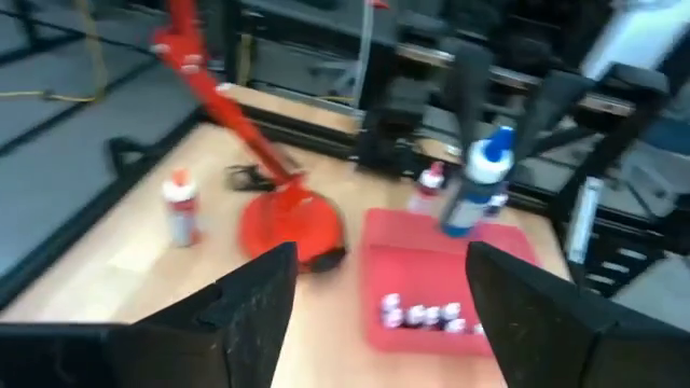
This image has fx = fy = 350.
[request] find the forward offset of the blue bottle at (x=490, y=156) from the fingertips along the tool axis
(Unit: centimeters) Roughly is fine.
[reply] 14 cm
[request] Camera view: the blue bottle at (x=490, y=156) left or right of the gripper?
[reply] right
